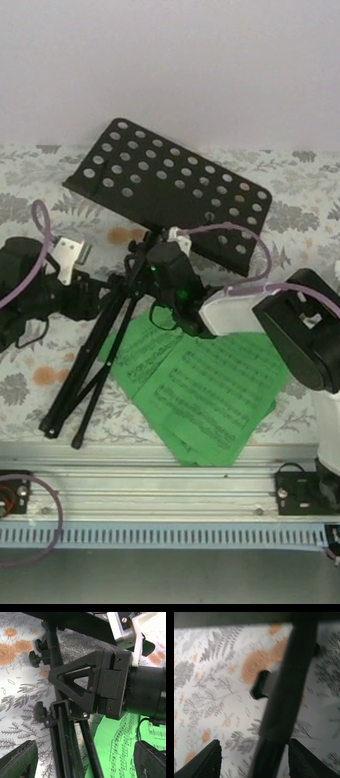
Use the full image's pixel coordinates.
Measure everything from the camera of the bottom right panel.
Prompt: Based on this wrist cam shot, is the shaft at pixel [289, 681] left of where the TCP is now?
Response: no

